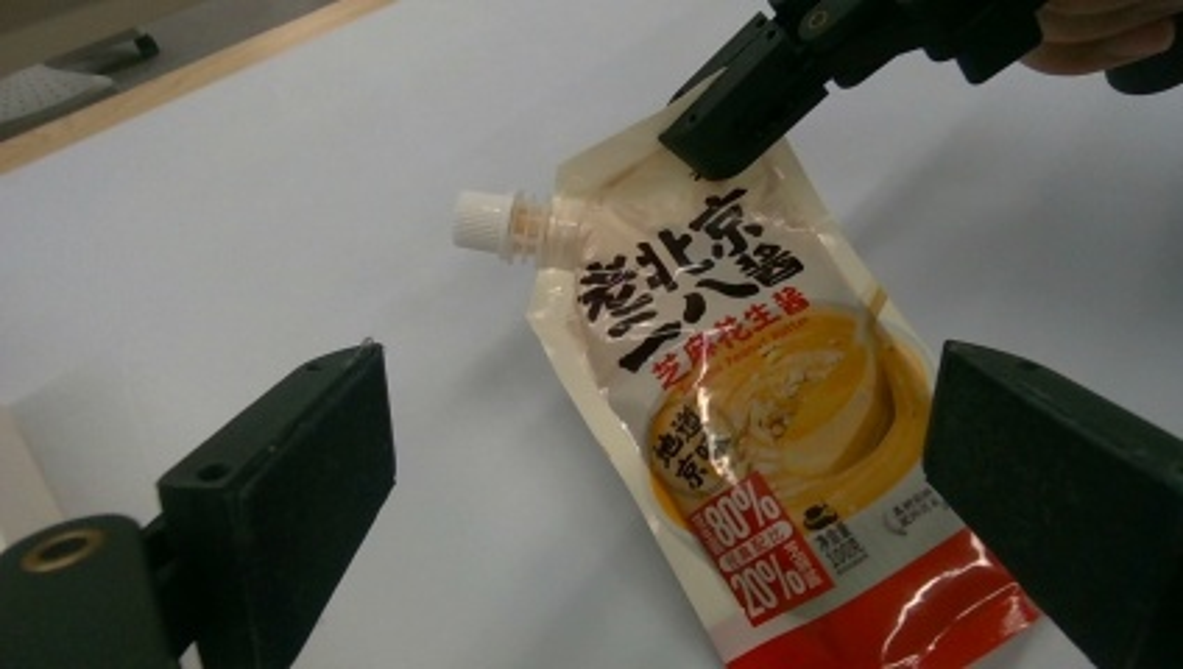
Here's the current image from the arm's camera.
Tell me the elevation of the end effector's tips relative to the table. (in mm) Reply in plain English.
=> To bring its tips level with the table, the hand must descend 74 millimeters.
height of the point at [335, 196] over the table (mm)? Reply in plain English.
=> Measured up from the table, the point at [335, 196] is at 0 millimeters.
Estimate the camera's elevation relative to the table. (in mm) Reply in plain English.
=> The camera is 169 millimeters above the table.
